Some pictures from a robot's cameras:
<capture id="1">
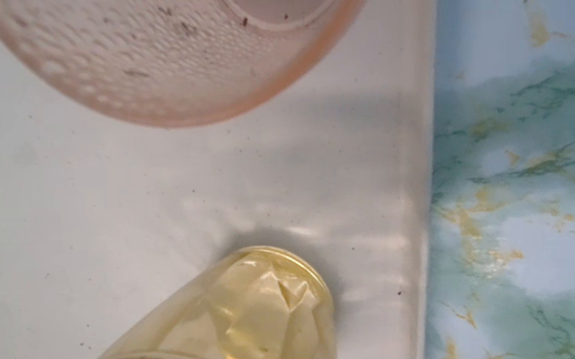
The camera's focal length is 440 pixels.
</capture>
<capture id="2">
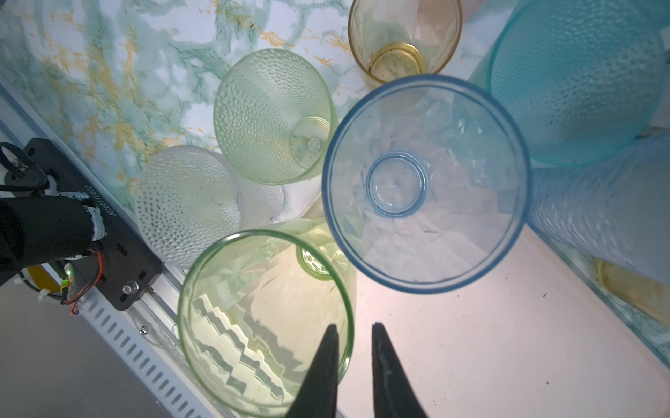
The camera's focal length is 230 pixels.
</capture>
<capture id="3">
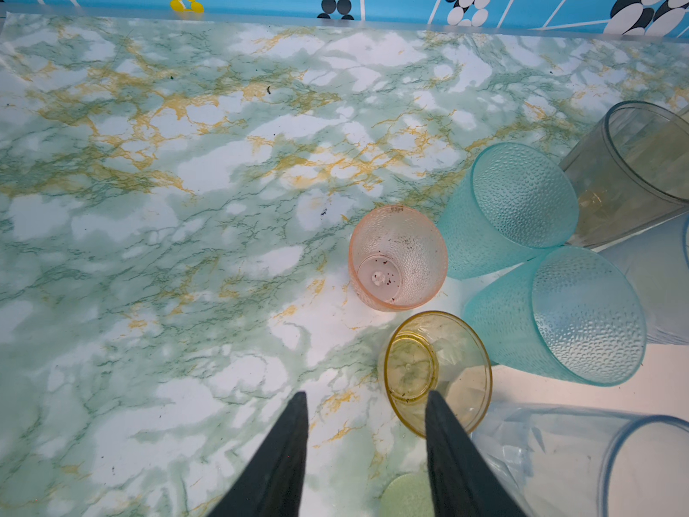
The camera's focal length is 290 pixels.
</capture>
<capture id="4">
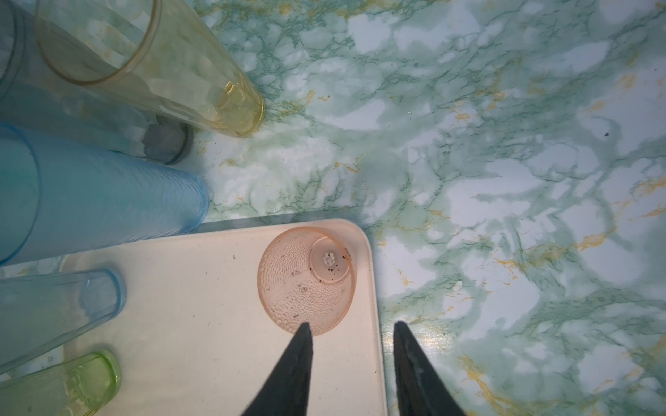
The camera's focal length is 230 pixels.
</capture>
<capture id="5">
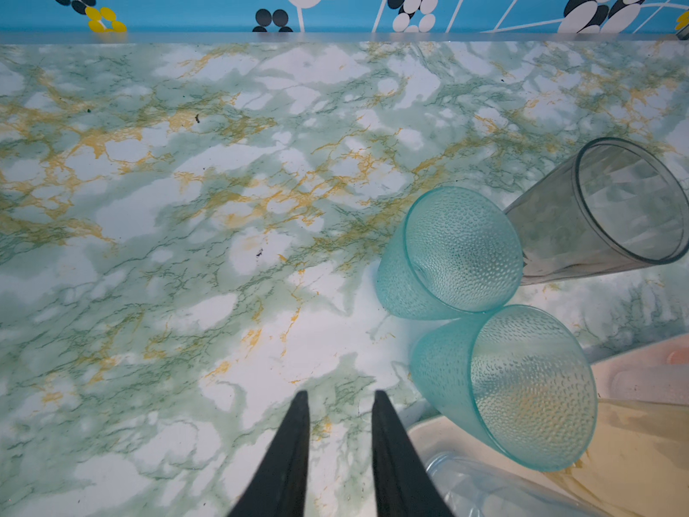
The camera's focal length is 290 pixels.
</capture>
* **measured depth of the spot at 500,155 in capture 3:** 0.204 m
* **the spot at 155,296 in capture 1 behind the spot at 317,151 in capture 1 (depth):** 0.032 m
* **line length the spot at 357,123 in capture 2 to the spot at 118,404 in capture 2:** 0.425 m
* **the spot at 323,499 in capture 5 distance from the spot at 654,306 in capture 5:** 0.398 m
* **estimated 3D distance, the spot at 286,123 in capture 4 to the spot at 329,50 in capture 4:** 0.089 m
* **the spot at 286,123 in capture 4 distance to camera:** 0.262 m
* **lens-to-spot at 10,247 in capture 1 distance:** 0.194 m
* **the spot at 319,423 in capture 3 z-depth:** 0.247 m
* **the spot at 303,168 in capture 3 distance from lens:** 0.309 m
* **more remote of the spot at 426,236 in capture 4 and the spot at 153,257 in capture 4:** the spot at 153,257 in capture 4
